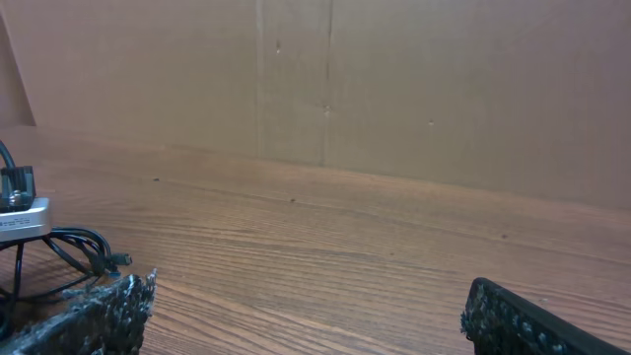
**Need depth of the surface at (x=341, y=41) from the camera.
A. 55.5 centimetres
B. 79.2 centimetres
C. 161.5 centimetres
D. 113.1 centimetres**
A. 55.5 centimetres

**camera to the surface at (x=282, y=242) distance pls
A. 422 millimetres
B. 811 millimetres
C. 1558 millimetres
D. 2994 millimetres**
A. 422 millimetres

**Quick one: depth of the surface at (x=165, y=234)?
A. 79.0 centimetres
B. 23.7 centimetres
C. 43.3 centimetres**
C. 43.3 centimetres

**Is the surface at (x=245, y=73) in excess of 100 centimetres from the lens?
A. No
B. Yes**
A. No

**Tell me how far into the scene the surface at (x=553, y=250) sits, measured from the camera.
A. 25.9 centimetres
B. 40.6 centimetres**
B. 40.6 centimetres

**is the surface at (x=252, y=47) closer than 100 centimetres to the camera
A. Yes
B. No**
A. Yes

